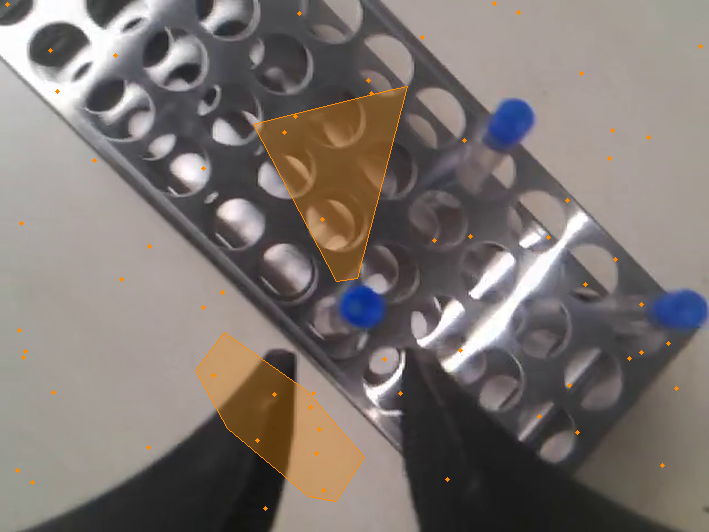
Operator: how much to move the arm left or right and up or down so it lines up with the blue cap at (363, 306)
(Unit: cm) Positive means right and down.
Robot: (0.4, 0.0)
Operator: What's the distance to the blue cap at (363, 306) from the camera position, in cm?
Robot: 15.7
